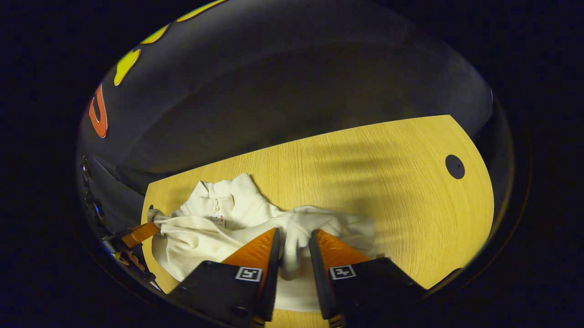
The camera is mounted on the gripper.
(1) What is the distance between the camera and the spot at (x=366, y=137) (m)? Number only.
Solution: 0.229
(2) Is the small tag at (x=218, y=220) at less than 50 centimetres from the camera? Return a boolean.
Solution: true
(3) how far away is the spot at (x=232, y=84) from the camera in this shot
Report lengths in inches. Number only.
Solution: 6.4
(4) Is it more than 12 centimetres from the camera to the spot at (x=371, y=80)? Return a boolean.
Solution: true
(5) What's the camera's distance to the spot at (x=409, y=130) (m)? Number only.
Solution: 0.206
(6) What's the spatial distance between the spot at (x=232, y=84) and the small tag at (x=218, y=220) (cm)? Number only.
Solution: 24.6
